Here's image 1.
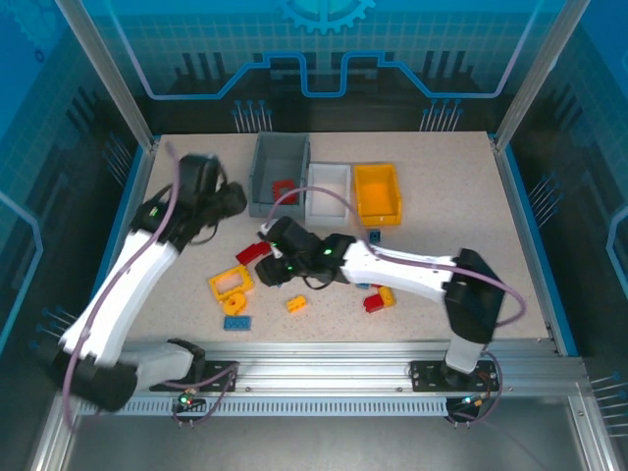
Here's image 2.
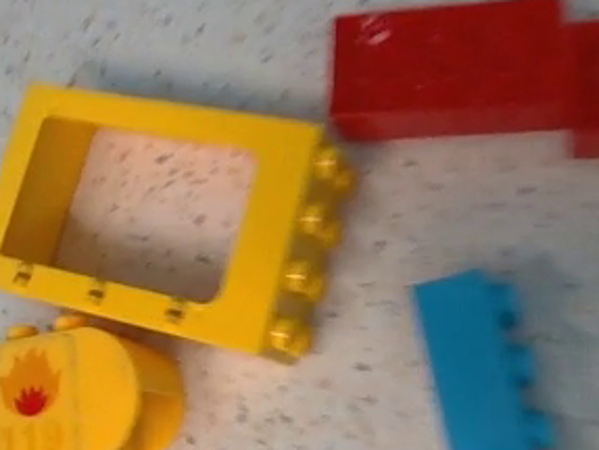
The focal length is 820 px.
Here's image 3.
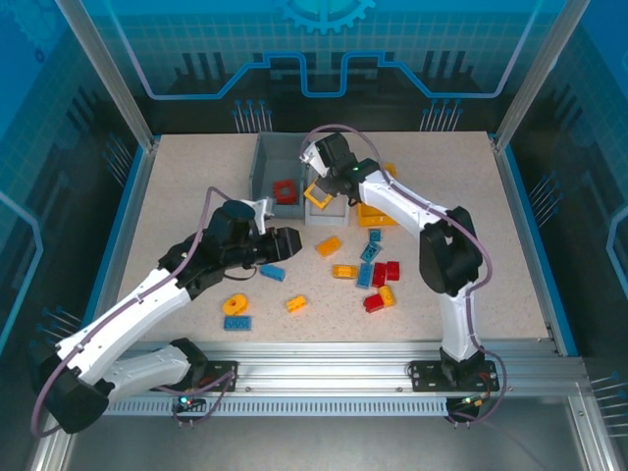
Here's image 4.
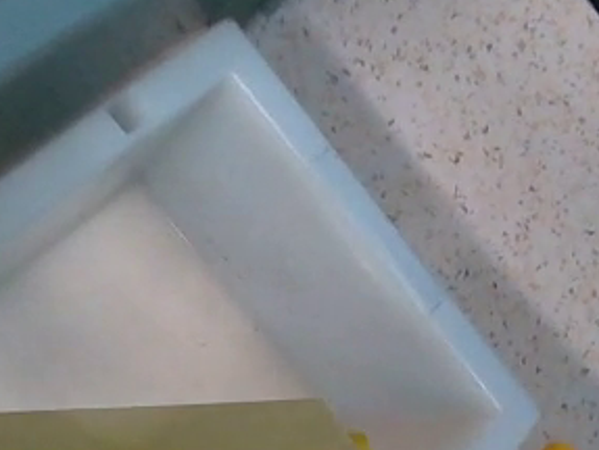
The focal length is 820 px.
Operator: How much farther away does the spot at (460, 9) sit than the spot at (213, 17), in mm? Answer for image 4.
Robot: 125 mm
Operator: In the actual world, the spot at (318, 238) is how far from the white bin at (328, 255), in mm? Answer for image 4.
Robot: 5 mm
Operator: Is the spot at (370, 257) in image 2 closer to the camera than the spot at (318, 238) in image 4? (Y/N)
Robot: N
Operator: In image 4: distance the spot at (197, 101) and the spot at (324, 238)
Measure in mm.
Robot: 45 mm
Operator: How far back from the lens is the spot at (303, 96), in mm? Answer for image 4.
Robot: 284 mm
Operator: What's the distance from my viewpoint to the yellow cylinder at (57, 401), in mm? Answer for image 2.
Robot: 219 mm
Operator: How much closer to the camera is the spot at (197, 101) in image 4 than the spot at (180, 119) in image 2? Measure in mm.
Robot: 57 mm
